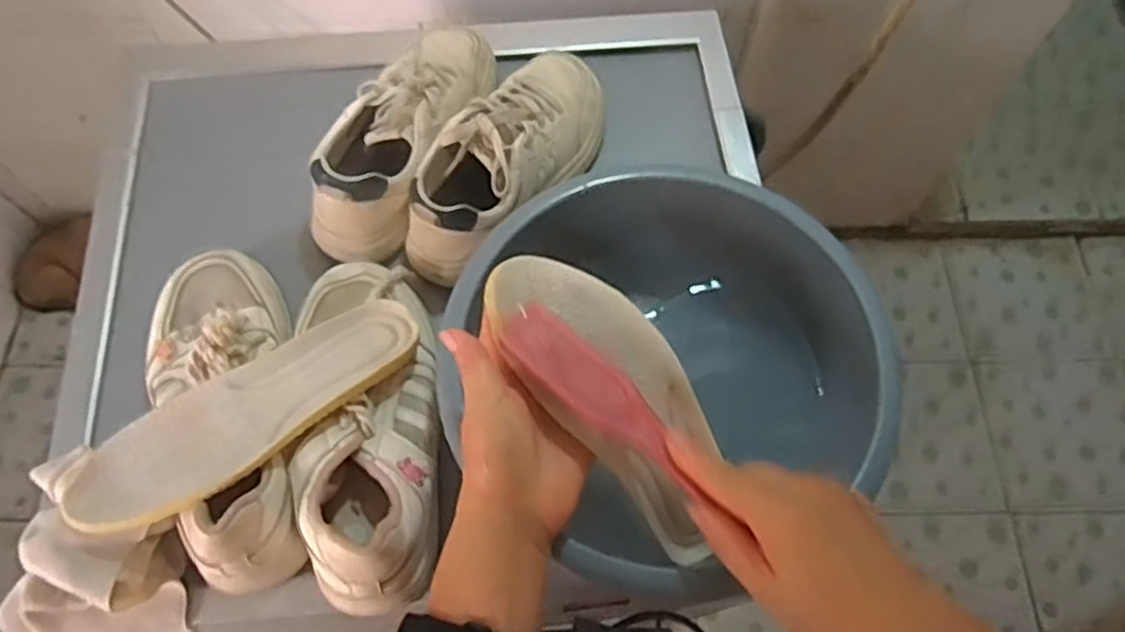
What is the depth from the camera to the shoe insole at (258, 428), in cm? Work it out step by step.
Opposite edges: (63, 519), (416, 325)
Real size across the view ≈ 27.0 cm
Apparent size = √((416 - 63)² + (519 - 325)²) = 403 px
Focal length ≈ 740 px
Distance from the camera = focal length × real size / apparent size = 740 × 27.0 / 403 = 49.6 cm
